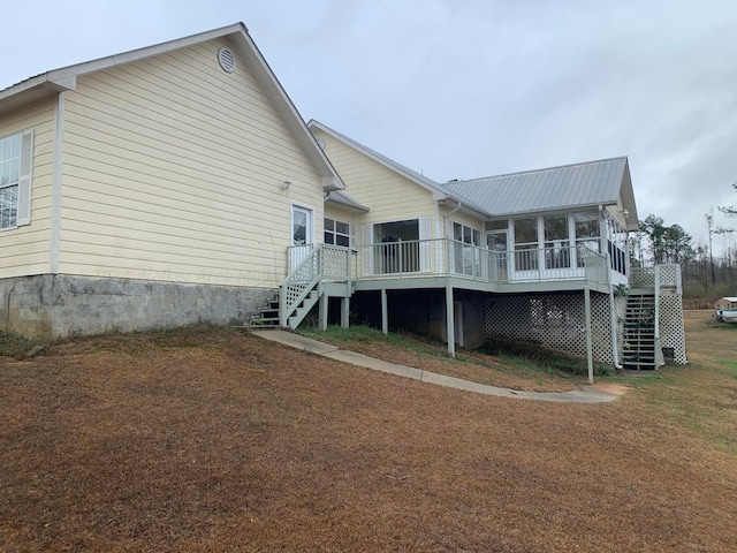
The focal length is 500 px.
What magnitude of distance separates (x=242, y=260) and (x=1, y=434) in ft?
24.3

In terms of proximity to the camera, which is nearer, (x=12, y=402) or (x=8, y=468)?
(x=8, y=468)

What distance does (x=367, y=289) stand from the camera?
47.4ft

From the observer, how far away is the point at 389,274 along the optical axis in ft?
48.4

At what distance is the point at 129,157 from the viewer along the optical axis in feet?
30.6

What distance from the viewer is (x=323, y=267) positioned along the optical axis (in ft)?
41.5

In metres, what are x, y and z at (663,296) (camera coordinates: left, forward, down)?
(-11.59, 19.48, 0.79)

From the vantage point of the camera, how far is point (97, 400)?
5555mm

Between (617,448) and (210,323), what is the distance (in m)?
7.91

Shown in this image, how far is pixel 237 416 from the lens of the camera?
18.3 feet

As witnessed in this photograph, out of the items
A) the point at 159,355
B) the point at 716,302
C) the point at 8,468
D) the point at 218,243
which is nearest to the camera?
the point at 8,468

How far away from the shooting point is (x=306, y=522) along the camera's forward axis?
3.45 metres

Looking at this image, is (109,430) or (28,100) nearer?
(109,430)

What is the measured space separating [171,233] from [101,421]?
5.69 m

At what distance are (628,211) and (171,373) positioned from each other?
21.5 meters

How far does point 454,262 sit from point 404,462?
10.0 meters

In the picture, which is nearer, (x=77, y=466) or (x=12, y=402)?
(x=77, y=466)

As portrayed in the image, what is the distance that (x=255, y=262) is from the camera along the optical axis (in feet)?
39.1

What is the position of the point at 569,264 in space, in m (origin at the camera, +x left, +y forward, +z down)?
(-6.76, 16.70, -0.41)

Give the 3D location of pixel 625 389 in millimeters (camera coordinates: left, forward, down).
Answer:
(-6153, 11867, 2712)

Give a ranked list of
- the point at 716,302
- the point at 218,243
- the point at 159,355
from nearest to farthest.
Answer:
the point at 159,355
the point at 218,243
the point at 716,302

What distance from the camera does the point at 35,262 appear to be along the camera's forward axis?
8.18 meters

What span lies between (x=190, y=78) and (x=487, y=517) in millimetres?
10431
